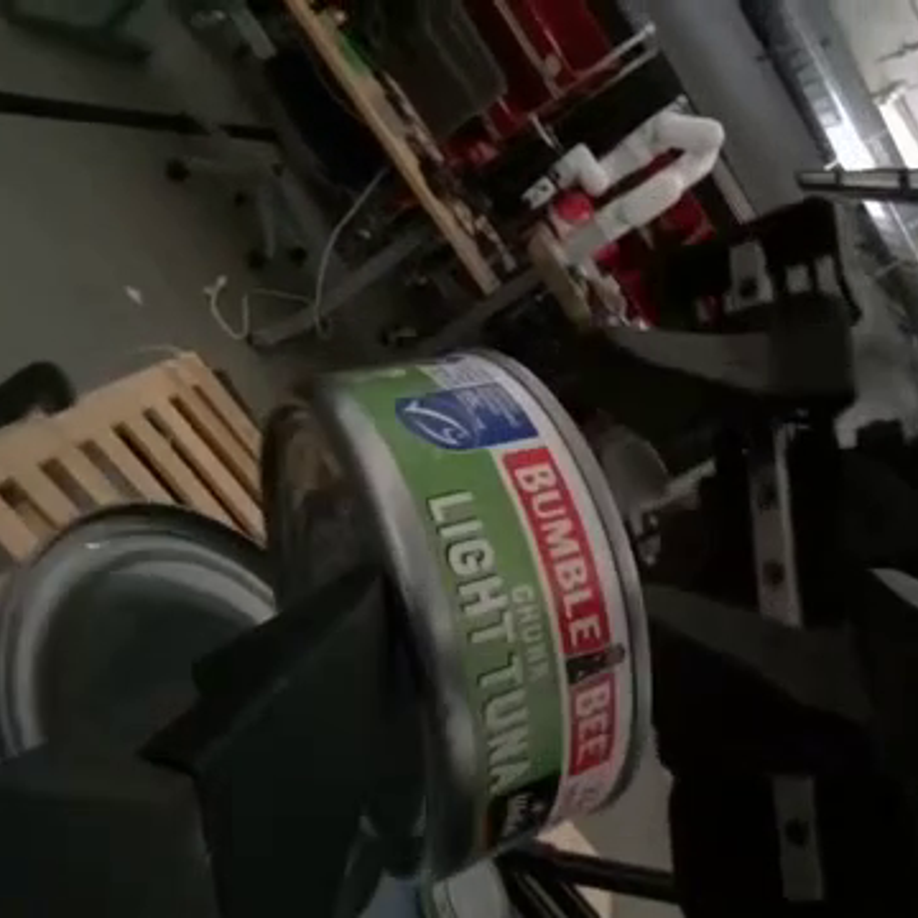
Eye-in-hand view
L/R of the can at x=460, y=444 w.r.t. gripper = left
fingertips to the can at x=460, y=444 along approach axis (inches) = 0.4
